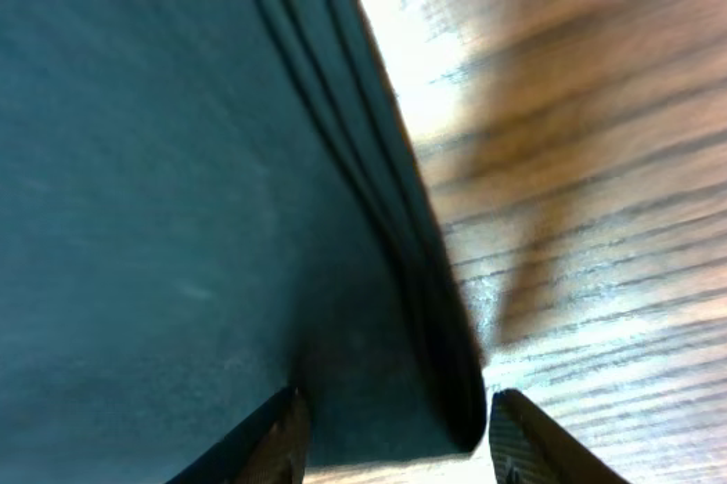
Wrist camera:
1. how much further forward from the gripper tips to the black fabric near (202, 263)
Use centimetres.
2.1 centimeters
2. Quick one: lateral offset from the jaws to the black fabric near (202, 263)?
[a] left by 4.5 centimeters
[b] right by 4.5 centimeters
a
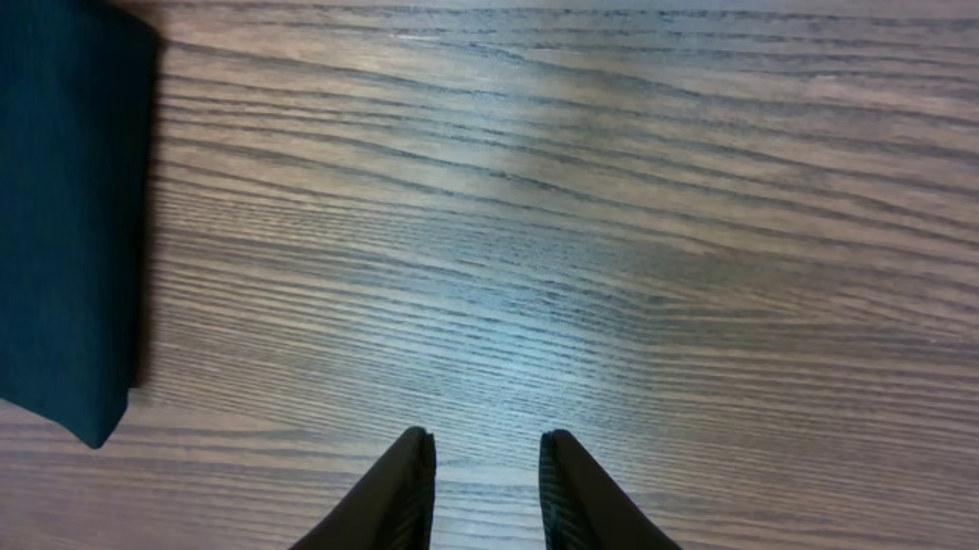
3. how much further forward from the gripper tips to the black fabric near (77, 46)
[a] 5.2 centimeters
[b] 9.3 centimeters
b
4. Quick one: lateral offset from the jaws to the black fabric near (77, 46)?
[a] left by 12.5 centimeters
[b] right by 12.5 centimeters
a
